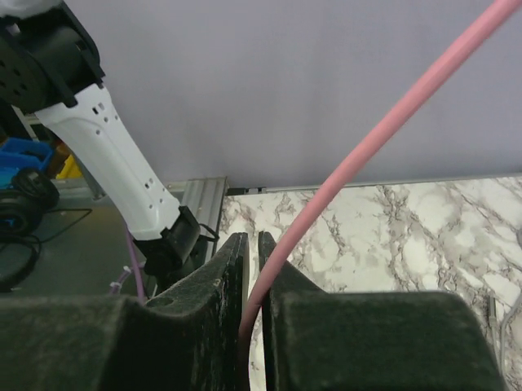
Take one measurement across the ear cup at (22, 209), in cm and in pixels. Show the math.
True size ≈ 8.9 cm
Edges: (22, 192), (22, 235)
Size in the image = 235 - 192 = 43 px
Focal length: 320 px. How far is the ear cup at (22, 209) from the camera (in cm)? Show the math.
Distance from the camera = focal length × true size / size in the image = 320 × 8.9 / 43 = 66.2 cm
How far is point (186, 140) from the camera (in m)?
0.698
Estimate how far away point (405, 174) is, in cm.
73.6
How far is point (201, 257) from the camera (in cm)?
57.2
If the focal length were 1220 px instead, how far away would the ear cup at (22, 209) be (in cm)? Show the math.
Distance from the camera = focal length × true size / size in the image = 1220 × 8.9 / 43 = 252.5 cm
